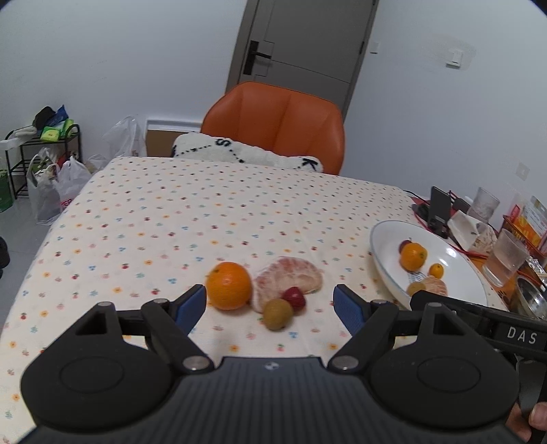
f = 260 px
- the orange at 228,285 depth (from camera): 0.207m
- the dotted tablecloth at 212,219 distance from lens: 0.333m
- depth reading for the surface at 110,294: 0.197m
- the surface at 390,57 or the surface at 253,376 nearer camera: the surface at 253,376
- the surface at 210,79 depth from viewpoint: 1.406m
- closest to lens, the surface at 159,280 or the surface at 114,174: the surface at 159,280
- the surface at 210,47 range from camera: 1.271m
